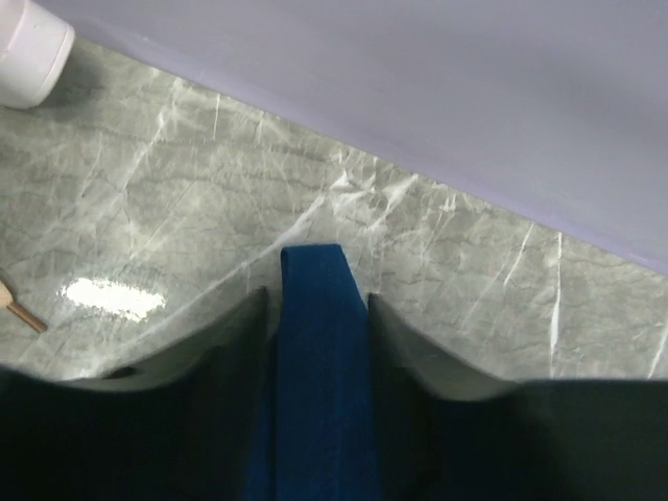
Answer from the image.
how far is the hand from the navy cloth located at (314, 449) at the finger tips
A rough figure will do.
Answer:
6 centimeters.
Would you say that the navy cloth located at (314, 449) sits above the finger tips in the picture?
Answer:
No.
